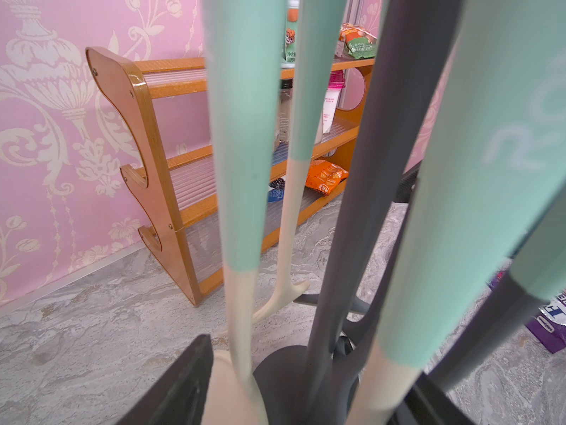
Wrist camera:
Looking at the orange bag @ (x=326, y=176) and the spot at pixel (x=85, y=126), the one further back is the orange bag @ (x=326, y=176).
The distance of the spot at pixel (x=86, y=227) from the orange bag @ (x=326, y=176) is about 48.5cm.
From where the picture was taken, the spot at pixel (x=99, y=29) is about 31.1cm away.
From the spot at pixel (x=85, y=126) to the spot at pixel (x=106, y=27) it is 12.6cm.
